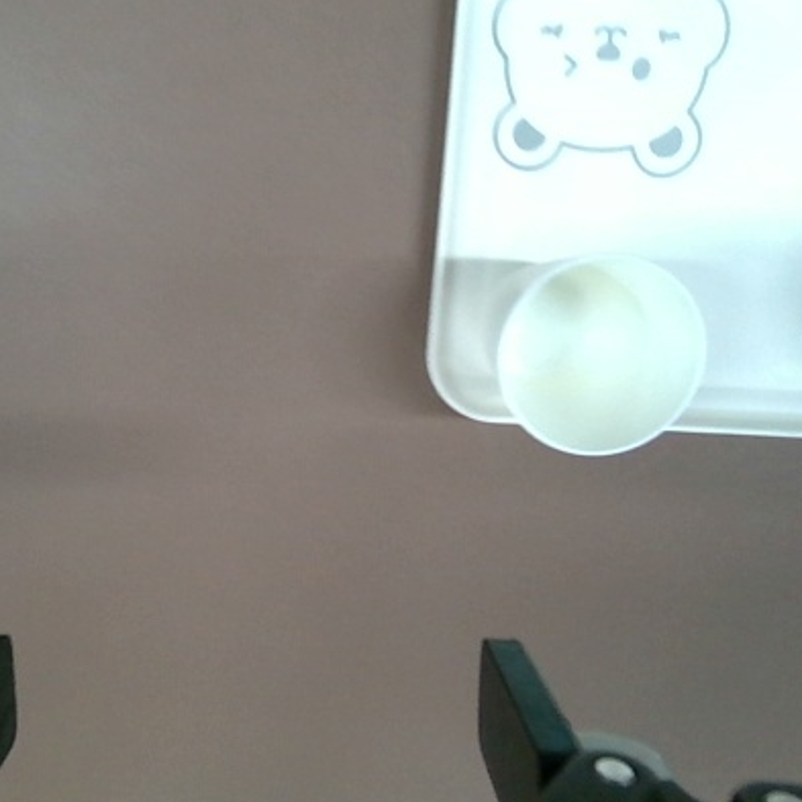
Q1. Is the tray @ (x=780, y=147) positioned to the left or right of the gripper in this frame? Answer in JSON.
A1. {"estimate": "right"}

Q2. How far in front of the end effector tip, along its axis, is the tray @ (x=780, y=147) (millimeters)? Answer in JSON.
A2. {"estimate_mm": 204}

